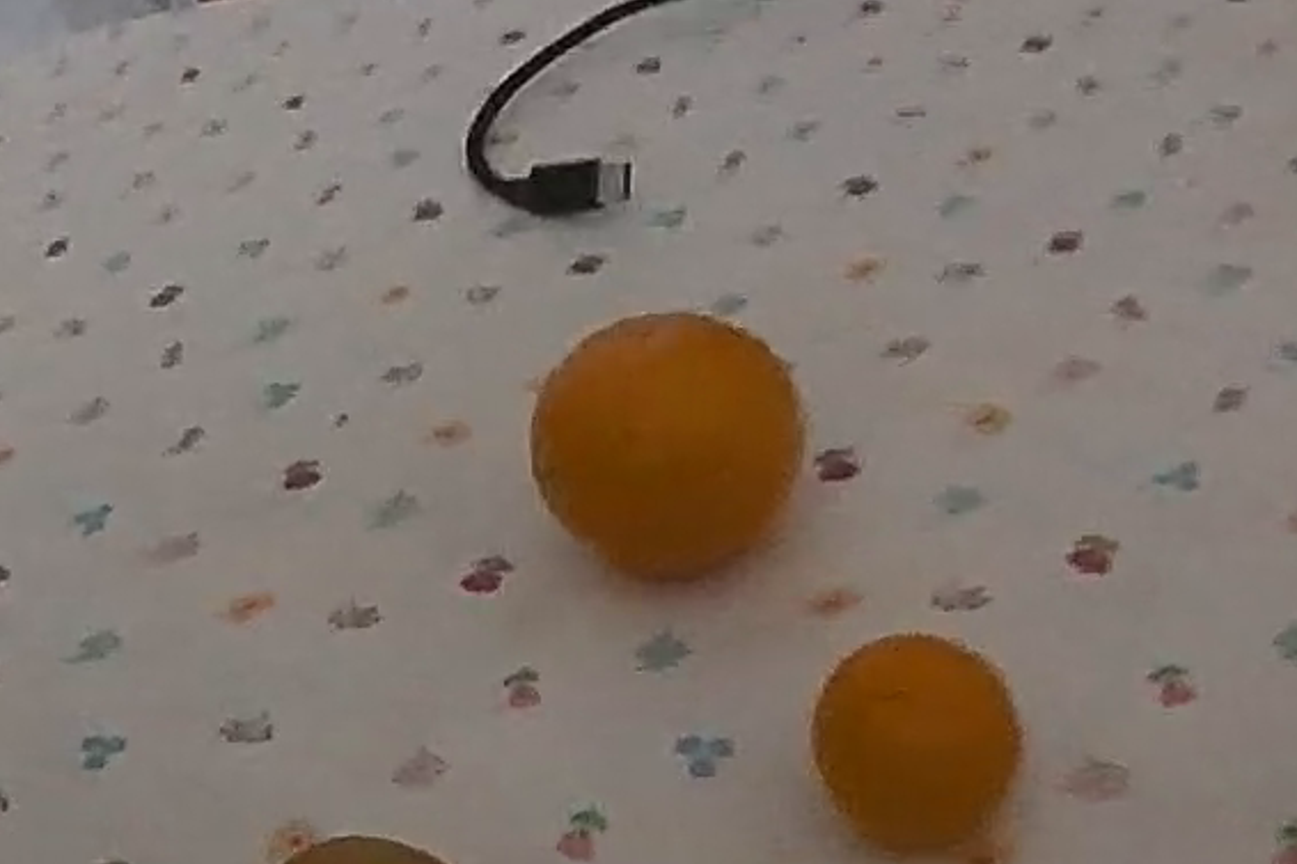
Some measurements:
Question: If a zoomed-in crop is centered on the mandarin at (x=913, y=743) and I want it on the orange at (x=665, y=445) instead, which way do I slide the crop, left or right?
Answer: left

Question: Scanning the image from right to left, is the orange at (x=665, y=445) passed before the mandarin at (x=913, y=743)?
Answer: no

